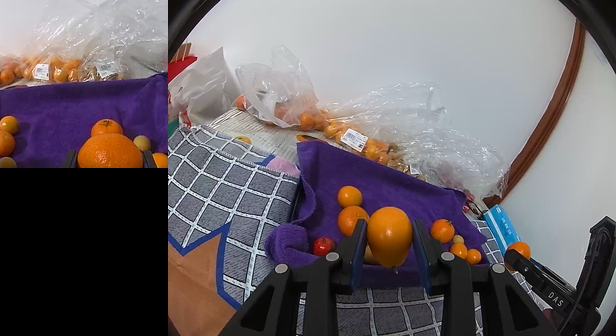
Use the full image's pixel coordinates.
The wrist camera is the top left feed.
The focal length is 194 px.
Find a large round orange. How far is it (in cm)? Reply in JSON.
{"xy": [110, 166], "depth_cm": 9.7}
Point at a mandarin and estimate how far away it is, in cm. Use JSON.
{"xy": [106, 127], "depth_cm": 24.4}
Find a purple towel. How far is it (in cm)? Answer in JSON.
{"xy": [75, 103], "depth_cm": 35.3}
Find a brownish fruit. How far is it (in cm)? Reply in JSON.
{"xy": [6, 165], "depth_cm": 22.4}
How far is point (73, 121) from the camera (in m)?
0.315
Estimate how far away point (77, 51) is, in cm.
42.6
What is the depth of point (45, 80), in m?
0.433
